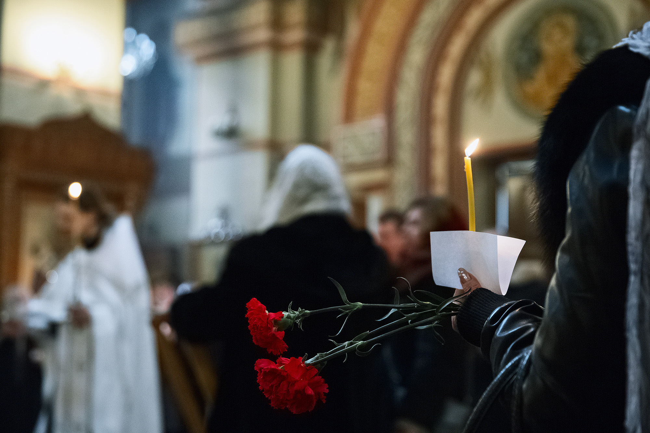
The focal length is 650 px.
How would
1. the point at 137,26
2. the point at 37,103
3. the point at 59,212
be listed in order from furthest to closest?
the point at 137,26 → the point at 37,103 → the point at 59,212

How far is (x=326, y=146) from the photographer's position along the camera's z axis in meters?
7.43

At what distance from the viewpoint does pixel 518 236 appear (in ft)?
20.7

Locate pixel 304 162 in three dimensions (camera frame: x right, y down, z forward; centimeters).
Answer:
(-8, -20, 239)

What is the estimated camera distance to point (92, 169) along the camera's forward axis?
30.5 feet

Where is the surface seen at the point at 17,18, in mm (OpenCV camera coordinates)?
(-4220, -2721, 8852)

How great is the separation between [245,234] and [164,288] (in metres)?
1.08

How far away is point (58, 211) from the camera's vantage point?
336 centimetres

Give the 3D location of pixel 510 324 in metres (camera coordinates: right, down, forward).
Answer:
(0.27, 0.16, 0.93)

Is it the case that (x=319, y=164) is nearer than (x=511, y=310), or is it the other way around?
(x=511, y=310)

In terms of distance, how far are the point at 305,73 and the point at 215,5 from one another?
1700 mm

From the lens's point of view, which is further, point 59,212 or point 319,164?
point 59,212

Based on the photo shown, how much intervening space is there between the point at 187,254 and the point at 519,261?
5.70m

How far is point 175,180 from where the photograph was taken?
10.2 meters

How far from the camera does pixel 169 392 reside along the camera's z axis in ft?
14.8

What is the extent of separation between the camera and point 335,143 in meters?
7.07

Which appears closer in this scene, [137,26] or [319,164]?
[319,164]

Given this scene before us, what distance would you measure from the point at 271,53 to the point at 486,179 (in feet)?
9.37

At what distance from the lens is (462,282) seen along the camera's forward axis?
1.00 metres

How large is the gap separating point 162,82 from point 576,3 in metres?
7.08

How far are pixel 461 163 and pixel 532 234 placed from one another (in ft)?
3.15

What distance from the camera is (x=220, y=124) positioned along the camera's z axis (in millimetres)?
7730

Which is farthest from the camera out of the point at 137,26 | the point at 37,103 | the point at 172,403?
the point at 137,26
